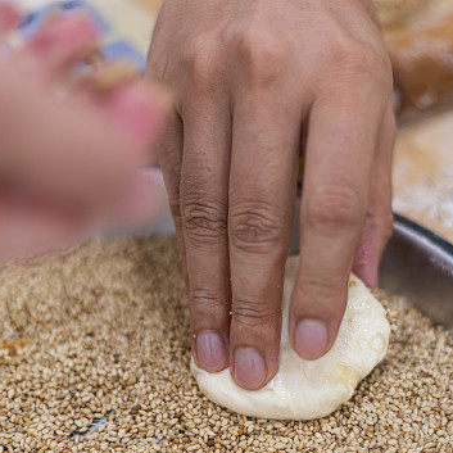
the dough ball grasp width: 5.5 centimetres
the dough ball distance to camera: 37.5 centimetres
